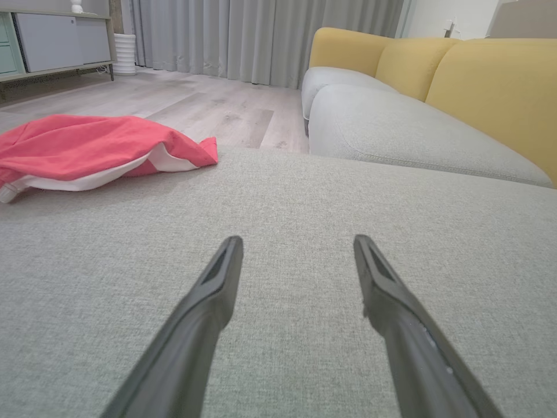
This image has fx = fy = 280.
[request] What's the depth to the point at (233, 86)?
[reply] 3118 mm
[request] Need the farther of the point at (185, 363) and the point at (517, 181) from the camera.
[reply] the point at (517, 181)
[request] Estimate depth: the point at (402, 64).
[reply] 1935 mm
